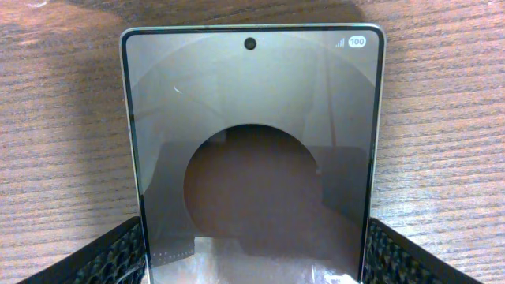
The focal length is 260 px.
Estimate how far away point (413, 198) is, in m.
0.10
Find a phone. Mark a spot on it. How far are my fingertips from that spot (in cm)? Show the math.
Where the fingertips would meet: at (252, 233), depth ~ 9.5 cm
Phone: at (253, 95), depth ~ 8.1 cm
Ahead = object depth - fingertip depth = 8.1 - 9.5 = -1.4 cm
Right of the fingertips ~ 0.1 cm
Down from the fingertips ~ -4.8 cm
Total distance = sqrt(ahead**2 + right**2 + down**2) = sqrt((-1.4)**2 + 0.1**2 + (-4.8)**2) = 5.0 cm
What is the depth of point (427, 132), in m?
0.09
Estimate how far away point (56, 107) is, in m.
0.09
